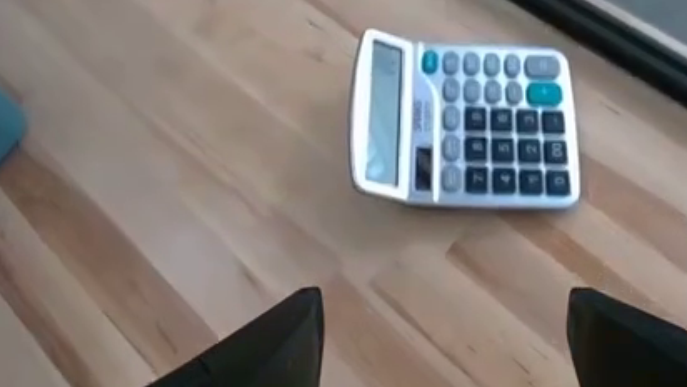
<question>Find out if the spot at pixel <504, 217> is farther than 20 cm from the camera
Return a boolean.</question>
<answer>true</answer>
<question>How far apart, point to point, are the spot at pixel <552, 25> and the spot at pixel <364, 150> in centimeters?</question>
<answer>roughly 18.2 cm</answer>
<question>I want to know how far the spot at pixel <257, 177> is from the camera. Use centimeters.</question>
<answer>roughly 39.3 cm</answer>
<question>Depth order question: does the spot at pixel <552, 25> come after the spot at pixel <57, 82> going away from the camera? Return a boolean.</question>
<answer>false</answer>
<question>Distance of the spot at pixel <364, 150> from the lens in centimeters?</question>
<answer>roughly 33.2 cm</answer>
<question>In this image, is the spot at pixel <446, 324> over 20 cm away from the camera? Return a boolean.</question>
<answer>true</answer>
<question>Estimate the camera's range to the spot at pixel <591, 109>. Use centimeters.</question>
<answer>roughly 35.9 cm</answer>
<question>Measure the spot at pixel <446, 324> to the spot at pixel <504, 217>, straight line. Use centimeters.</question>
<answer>roughly 7.9 cm</answer>
